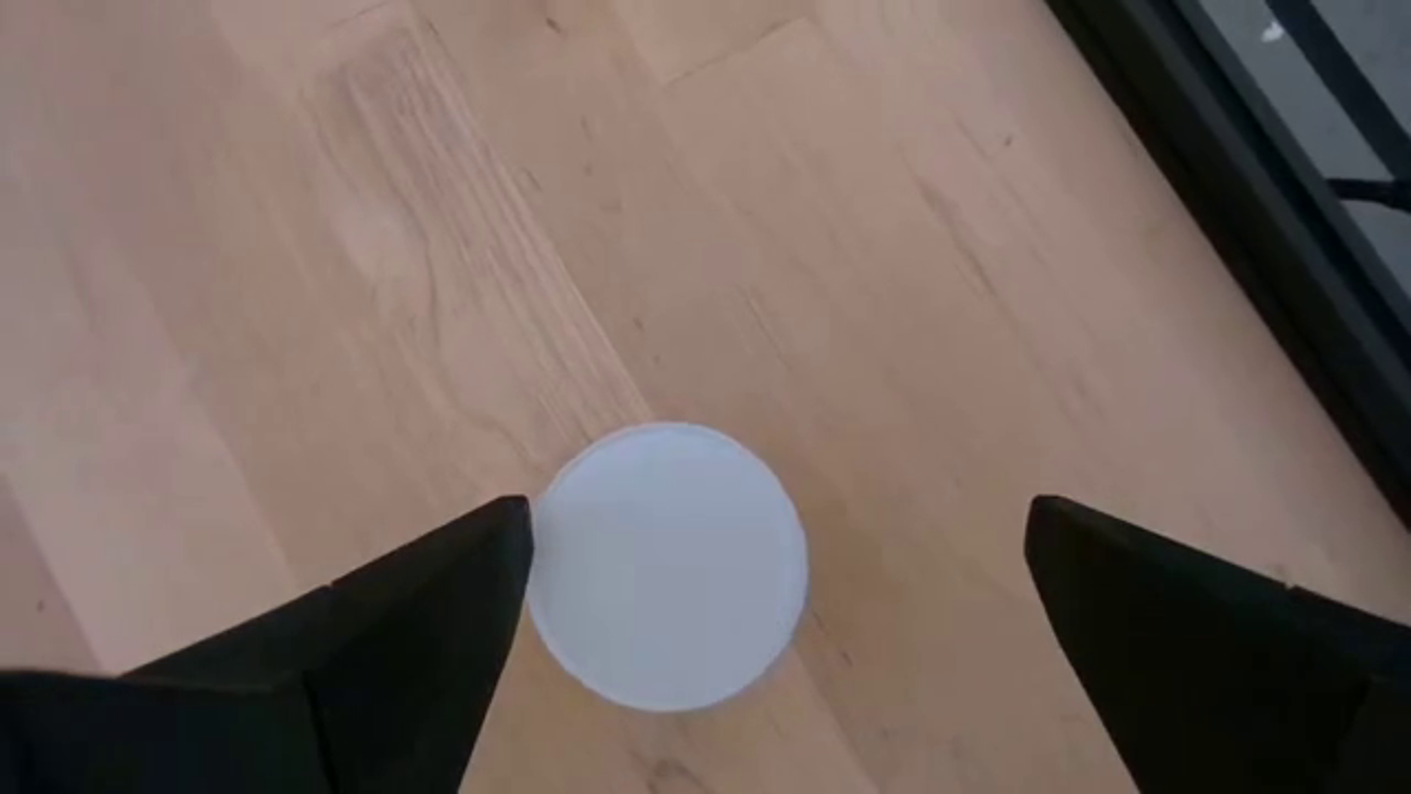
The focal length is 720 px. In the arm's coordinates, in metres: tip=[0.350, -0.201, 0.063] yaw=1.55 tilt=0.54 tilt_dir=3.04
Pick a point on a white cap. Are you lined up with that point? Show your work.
White cap: pixel (669, 565)
Spot straight below the gripper: (776, 518)
Error right in the image ≈ -0.017 m
Error up in the image ≈ -0.007 m
Image right, in the arm's axes = (cos(yaw), sin(yaw)) = (cos(1.55), sin(1.55)) = (0.021, 1.000)
Image up, in the arm's axes = (-sin(yaw), cos(yaw)) = (-1.000, 0.021)
Move = error right × image right + error up × image up = -0.017 × (0.021, 1.000) + (-0.007) × (-1.000, 0.021) = (0.007, -0.017) m
Goal = tip + move = (0.350, -0.201) + (0.007, -0.017) = (0.357, -0.218) m
Length of the move = √(0.007² + (-0.017)²) = 0.018 m
Lined up (within 0.02 m)? 0.018 < 0.02, so yes
